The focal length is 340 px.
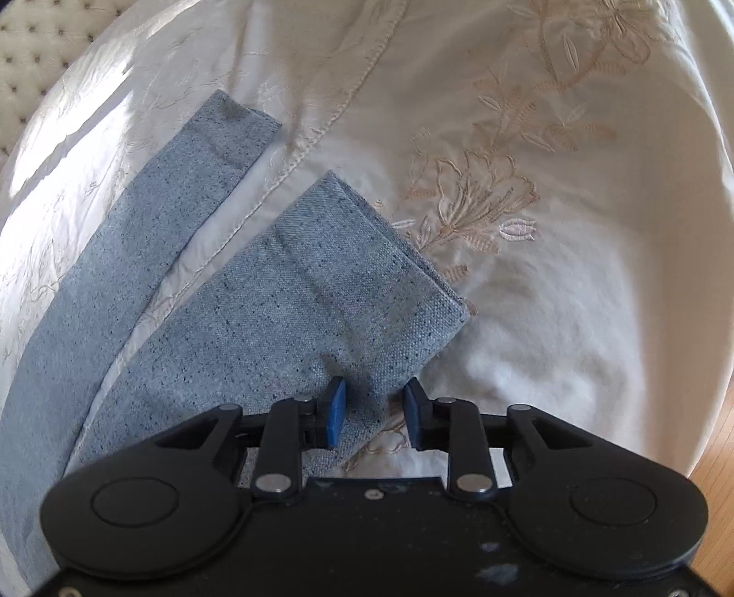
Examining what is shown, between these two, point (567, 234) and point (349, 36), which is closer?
point (567, 234)

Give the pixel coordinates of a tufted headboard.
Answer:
(27, 41)

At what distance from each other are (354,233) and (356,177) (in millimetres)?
56

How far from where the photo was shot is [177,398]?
17.1 cm

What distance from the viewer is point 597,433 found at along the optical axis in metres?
0.132

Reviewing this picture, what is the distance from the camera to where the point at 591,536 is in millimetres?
37

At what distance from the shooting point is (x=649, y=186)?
12.1cm

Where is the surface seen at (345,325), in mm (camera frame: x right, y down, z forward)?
(-15, 10, 160)

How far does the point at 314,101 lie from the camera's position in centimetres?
24.3

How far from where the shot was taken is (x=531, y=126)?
0.152m

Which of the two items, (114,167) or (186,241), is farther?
(114,167)

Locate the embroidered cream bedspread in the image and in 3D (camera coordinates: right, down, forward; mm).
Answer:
[526,193], at (77, -56, 158)

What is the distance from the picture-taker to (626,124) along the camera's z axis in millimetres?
117

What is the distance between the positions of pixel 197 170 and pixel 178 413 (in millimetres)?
216

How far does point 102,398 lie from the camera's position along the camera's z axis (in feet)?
0.716

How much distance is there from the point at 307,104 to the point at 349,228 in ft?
0.495

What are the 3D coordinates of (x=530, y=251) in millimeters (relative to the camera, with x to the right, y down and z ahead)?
(74, -25, 154)

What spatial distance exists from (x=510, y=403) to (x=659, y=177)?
134mm

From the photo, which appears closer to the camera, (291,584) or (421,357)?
(291,584)
